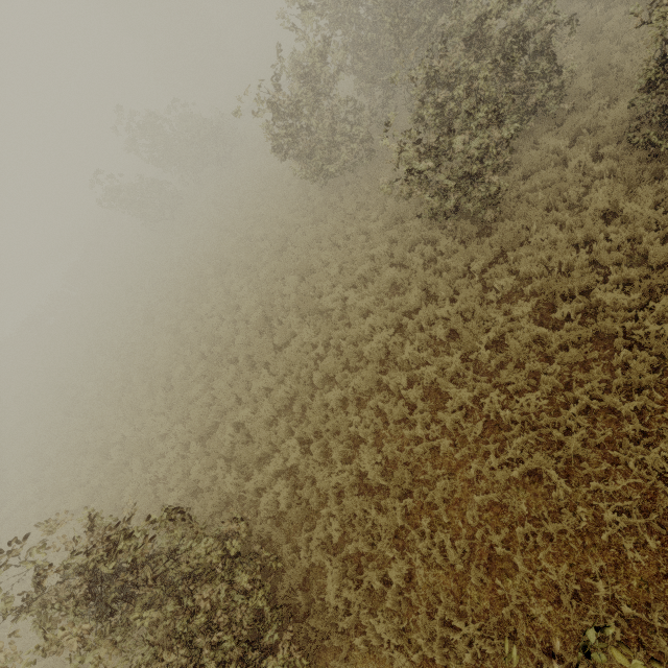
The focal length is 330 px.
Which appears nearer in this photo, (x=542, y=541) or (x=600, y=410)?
(x=542, y=541)

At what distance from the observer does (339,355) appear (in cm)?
1015

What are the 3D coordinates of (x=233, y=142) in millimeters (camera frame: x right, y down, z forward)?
(-8359, -15895, 27719)

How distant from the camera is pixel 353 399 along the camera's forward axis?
356 inches

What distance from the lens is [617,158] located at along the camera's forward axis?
8.70 metres

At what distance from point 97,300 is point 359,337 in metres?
25.5

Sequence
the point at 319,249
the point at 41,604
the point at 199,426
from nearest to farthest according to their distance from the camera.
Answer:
the point at 41,604, the point at 199,426, the point at 319,249

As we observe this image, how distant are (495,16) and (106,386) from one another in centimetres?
1985

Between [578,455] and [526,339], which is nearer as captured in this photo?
[578,455]

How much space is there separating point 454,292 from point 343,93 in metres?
19.7

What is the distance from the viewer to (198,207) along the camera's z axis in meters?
26.1

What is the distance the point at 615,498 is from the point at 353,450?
5.00 m

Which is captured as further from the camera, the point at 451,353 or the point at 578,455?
the point at 451,353

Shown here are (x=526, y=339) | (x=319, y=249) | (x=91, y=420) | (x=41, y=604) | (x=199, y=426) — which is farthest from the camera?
(x=91, y=420)

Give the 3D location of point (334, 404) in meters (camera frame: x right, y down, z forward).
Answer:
(0.01, 1.92, 9.12)

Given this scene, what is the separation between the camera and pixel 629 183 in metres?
7.92

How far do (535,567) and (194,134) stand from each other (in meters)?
29.3

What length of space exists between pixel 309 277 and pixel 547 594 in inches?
438

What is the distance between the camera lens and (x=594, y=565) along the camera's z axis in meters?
4.97
